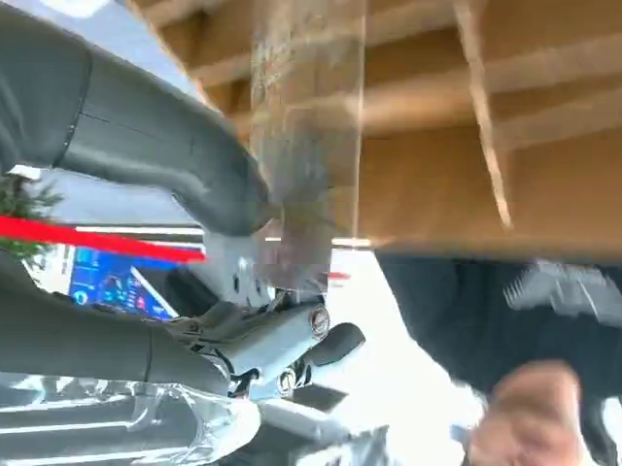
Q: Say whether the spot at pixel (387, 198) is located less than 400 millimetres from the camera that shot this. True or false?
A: True
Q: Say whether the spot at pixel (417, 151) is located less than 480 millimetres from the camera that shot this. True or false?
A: True
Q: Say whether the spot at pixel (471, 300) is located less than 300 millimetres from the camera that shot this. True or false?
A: False
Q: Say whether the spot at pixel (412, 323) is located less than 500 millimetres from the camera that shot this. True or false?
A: False
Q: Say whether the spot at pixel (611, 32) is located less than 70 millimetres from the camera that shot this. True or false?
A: False
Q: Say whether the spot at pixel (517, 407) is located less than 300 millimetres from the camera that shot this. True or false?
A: False
